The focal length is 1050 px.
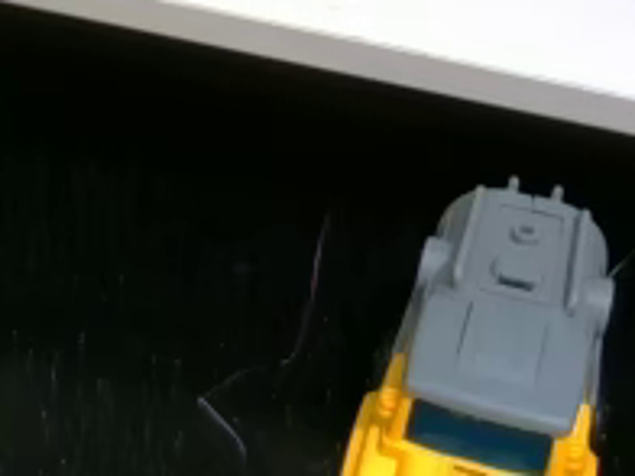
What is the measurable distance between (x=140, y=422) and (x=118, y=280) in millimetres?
61

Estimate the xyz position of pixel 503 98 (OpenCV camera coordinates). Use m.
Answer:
(0.054, -0.041, 0.302)

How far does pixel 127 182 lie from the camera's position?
391 millimetres

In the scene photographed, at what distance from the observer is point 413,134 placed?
43.4cm

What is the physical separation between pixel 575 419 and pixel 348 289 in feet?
0.440

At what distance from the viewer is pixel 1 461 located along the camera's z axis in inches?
11.34

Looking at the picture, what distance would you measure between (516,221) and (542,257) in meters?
0.015

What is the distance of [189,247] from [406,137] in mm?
113

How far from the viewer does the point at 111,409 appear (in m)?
0.306

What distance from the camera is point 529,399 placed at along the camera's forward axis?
0.773 ft

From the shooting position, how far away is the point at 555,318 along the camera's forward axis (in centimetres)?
24.9

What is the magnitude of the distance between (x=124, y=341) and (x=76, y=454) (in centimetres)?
4.5

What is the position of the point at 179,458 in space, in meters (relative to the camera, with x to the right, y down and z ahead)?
(-0.037, 0.060, 0.295)

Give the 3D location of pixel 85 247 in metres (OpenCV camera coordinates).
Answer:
(-0.078, 0.003, 0.360)

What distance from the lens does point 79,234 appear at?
1.196ft

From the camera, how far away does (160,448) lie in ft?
0.975

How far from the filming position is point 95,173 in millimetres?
392
